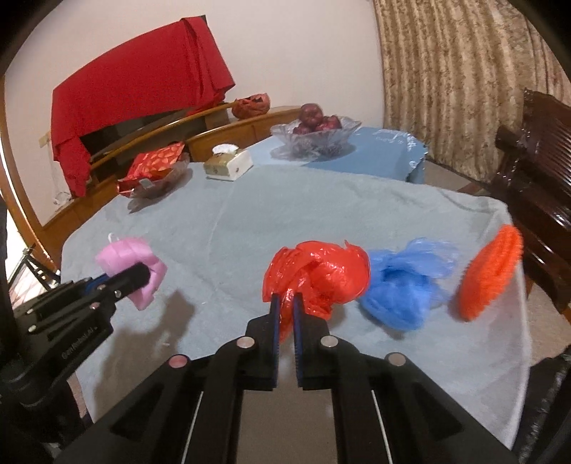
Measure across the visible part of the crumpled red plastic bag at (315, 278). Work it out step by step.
Actual size ≈ 5.0 cm
Endpoints: (299, 243), (331, 312)
Size in pixels = √((331 − 299)² + (312 − 243)²) = 76 px
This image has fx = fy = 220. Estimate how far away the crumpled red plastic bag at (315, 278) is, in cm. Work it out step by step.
Distance = focal length × actual size / size in pixels = 220 × 5.0 / 76 = 14.5 cm
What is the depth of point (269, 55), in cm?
124.4
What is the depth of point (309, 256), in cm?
13.7
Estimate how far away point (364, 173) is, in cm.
46.4
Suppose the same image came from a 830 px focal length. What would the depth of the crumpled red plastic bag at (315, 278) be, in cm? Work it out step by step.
Distance = focal length × actual size / size in pixels = 830 × 5.0 / 76 = 54.6 cm
